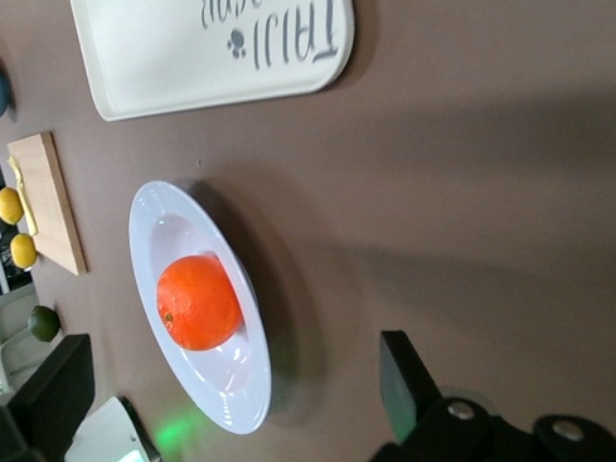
Query: If the orange at [198, 302] swapped spots with whatever lies at the centre of the frame, would the orange at [198, 302] head left or right?
Result: right
Query: Would a rule saying the gripper must be to the left of the orange at [198, 302], in the camera's view, be satisfied?
Result: no
Query: The plate at [150, 223] would vanish from the frame earliest under a pan in which direction, right or left?
Result: right
